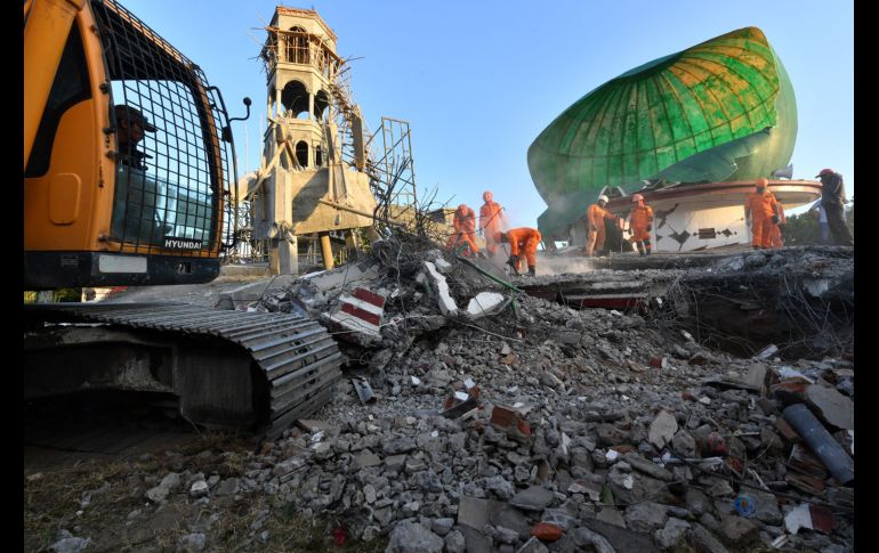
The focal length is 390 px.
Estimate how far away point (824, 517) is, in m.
1.66
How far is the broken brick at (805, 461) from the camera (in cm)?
194.4
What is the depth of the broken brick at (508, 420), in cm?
226.6
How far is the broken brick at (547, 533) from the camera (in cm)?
155.4
